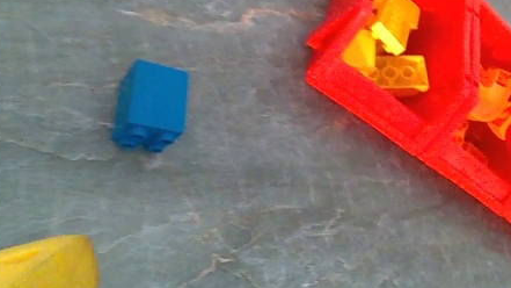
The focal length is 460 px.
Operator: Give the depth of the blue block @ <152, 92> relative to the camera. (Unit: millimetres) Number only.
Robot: 253
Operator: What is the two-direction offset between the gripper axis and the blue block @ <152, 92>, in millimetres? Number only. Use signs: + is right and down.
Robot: -92, 41
